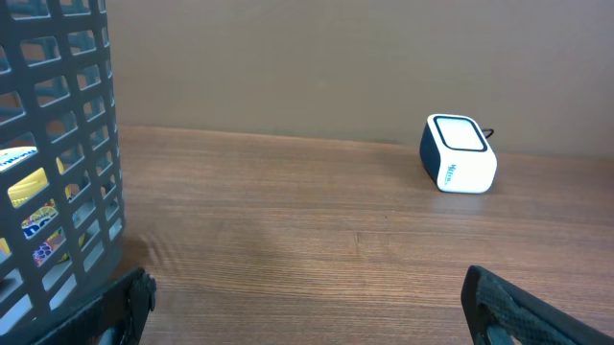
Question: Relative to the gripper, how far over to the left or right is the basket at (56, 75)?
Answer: 13.9 cm left.

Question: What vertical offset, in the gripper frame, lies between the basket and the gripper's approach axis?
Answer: 4.6 cm up.

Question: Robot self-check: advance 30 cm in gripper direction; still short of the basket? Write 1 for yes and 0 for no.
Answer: 0

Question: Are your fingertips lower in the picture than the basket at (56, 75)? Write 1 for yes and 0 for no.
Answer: 1.

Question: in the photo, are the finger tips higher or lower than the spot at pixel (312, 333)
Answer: Higher.

